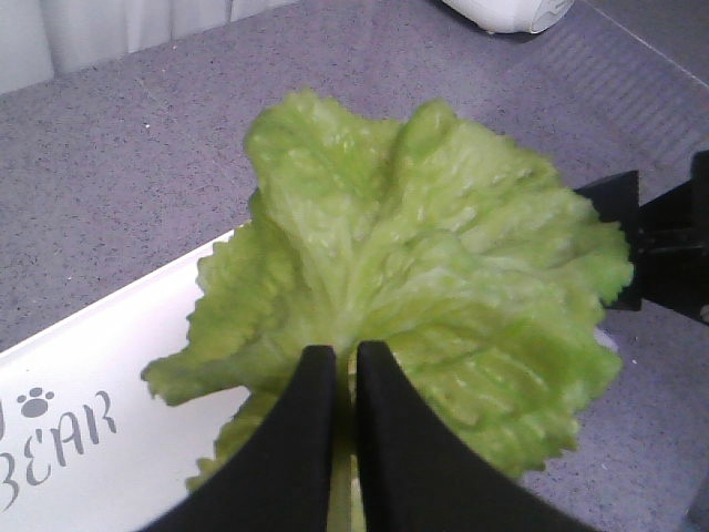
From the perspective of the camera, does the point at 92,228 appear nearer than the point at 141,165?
Yes

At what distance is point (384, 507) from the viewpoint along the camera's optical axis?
0.225 ft

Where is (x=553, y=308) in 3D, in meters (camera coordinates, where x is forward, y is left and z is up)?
(0.126, -0.048, -0.015)

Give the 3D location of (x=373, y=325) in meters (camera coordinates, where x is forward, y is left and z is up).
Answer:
(0.124, -0.007, -0.019)

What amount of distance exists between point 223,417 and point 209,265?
247mm

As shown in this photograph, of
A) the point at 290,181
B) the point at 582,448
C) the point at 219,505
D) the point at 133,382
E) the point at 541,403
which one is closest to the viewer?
the point at 219,505

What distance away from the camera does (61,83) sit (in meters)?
0.53

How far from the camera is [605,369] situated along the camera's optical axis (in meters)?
0.12

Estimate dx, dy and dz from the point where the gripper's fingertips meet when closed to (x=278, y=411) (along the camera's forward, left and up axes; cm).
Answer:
(-3.3, 1.0, 0.3)

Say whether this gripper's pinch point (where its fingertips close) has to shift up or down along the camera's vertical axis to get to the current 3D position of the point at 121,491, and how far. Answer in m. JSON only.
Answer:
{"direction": "down", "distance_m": 0.124}

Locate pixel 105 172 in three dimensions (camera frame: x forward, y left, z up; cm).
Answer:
(47.8, 20.5, 6.1)

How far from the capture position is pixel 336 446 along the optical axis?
0.11m

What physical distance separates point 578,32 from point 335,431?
2.823 ft

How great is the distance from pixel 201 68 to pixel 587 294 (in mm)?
537

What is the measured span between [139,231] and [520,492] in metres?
0.43

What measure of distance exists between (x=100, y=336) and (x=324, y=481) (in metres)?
0.36

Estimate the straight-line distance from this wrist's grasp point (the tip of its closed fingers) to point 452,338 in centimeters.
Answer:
2.8

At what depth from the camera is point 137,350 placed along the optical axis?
391mm

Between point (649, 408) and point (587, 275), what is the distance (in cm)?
41.5

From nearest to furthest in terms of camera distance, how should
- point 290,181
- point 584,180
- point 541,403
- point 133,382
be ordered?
point 541,403, point 290,181, point 133,382, point 584,180

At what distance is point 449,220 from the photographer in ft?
0.48

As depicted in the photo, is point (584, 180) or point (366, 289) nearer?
point (366, 289)

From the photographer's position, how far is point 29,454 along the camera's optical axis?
0.34 m

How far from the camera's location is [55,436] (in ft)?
1.15

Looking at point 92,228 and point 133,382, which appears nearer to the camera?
point 133,382

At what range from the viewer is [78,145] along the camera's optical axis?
1.602 feet

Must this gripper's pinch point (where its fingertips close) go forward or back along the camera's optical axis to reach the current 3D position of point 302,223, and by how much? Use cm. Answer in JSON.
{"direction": "forward", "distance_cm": 2.0}
